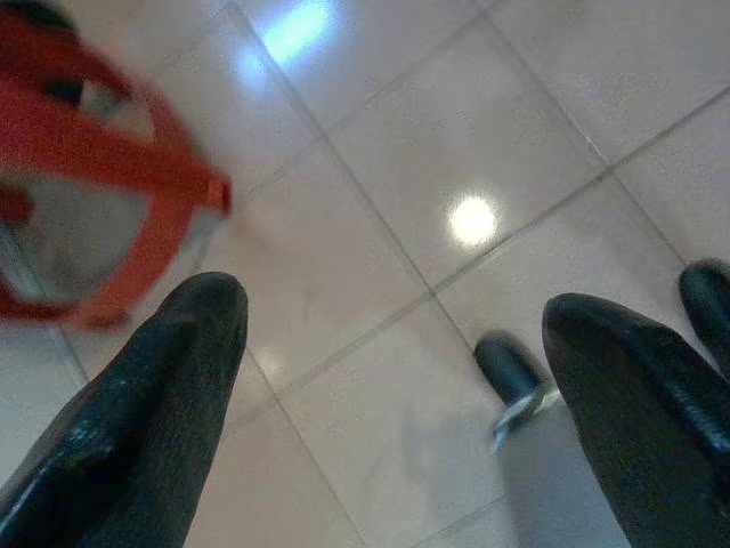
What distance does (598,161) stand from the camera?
0.636 meters

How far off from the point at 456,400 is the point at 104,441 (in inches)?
25.00

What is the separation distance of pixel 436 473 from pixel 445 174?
16.84 inches

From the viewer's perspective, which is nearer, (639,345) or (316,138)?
(639,345)

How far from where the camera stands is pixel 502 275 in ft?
2.127

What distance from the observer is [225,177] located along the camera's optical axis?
29.39 inches

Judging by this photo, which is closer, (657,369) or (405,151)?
(657,369)

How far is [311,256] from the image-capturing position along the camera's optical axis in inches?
27.97

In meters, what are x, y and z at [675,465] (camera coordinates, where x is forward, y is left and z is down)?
(0.063, -0.042, 0.026)

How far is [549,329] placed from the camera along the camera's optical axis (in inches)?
3.93

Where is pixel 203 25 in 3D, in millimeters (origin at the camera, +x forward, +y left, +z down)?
(799, 286, -430)

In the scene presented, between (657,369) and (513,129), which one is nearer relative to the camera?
(657,369)

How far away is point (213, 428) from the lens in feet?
0.274

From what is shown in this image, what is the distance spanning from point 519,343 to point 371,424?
0.241 meters

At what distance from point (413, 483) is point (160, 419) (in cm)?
66.6

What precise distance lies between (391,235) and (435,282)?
95 millimetres

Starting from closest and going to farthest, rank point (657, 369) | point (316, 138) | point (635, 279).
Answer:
point (657, 369) < point (635, 279) < point (316, 138)

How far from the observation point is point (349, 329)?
0.689 meters

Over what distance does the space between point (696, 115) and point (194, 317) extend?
2.450ft

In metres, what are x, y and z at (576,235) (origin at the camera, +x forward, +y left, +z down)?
(0.630, -0.284, -0.051)

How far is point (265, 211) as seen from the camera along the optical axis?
73.2cm

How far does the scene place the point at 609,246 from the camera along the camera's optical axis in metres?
0.620

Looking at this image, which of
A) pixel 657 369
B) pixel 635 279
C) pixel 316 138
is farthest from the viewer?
pixel 316 138
